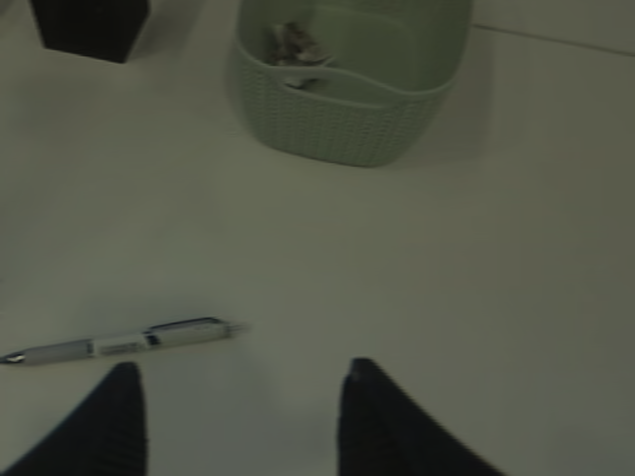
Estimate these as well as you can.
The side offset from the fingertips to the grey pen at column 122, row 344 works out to 3 inches left.
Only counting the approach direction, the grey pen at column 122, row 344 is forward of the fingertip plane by 8 inches.
